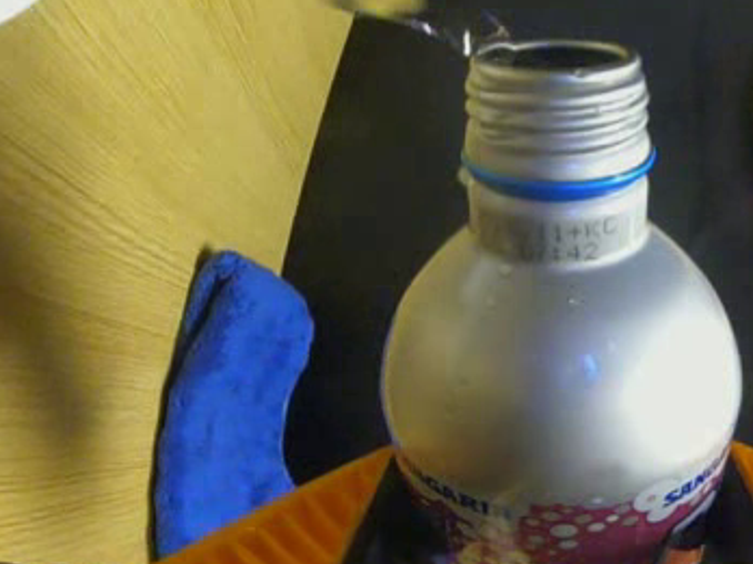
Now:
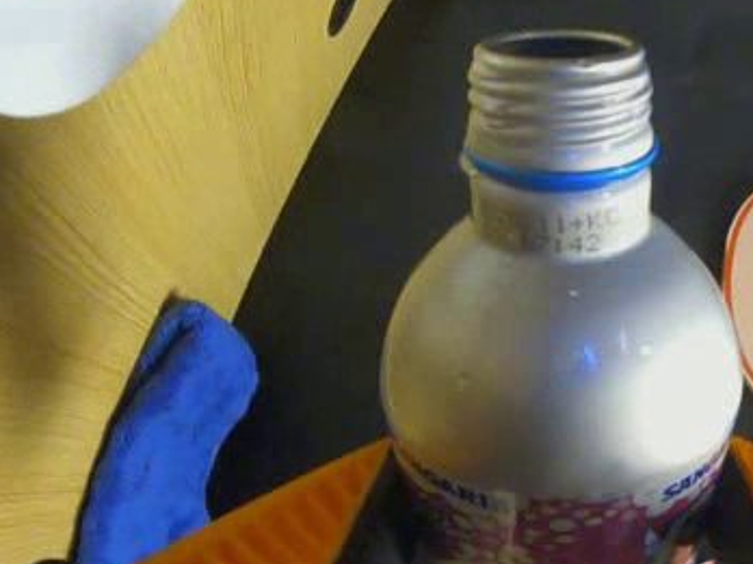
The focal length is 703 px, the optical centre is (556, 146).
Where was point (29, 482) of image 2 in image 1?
[89, 461]
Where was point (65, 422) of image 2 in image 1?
[117, 394]
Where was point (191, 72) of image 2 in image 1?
[175, 20]
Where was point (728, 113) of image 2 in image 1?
out of view
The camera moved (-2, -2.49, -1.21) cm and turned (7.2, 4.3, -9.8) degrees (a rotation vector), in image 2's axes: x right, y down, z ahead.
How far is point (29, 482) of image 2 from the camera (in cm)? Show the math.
Same point in image 1: (89, 461)
Lens distortion: too large to triangulate
Estimated depth ≈ 20.8 cm
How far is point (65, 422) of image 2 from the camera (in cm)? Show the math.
Same point in image 1: (117, 394)
Lens distortion: too large to triangulate
Estimated depth ≈ 24.5 cm
